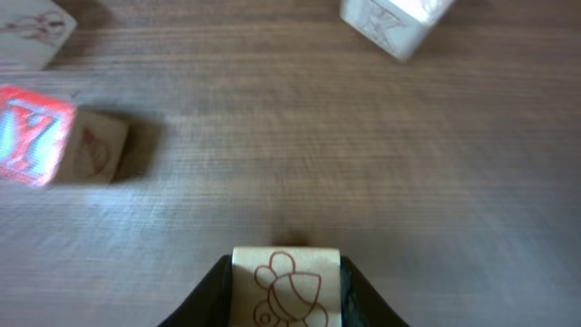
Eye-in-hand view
Operator: Depth to pixel (104, 96), please. Reply in plain English.
Robot: Somewhere near 12.7cm.
Operator: Pixel (254, 108) and pixel (391, 312): which of them is farther from the lens? Reply in plain English.
Robot: The more distant is pixel (254, 108).
Operator: Compute the norm of the vector from pixel (391, 312) to pixel (271, 196). Reply in plain English.
Robot: The distance is about 6.7cm.
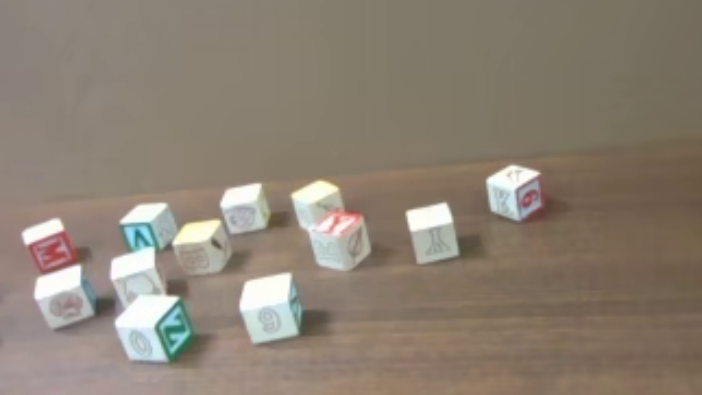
Operator: Depth to pixel (679, 44), please. Reply in plain English.
Robot: Somewhere near 53.9cm.
Operator: Pixel (64, 49) and pixel (367, 14): which of them is farther from the lens? Reply in plain English.
Robot: The more distant is pixel (64, 49).
Operator: Compute the norm of the vector from pixel (245, 97) to pixel (367, 14). Reply in plain English.
Robot: The distance is about 14.3cm.
